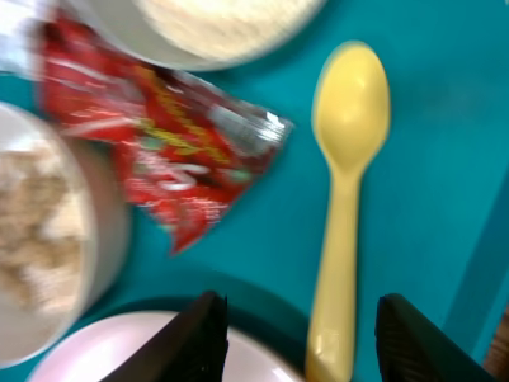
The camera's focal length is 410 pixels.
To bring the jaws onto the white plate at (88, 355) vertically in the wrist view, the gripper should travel 10.6 centimetres down.
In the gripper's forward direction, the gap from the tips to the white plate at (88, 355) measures 7.7 centimetres.
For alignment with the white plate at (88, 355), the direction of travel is left.
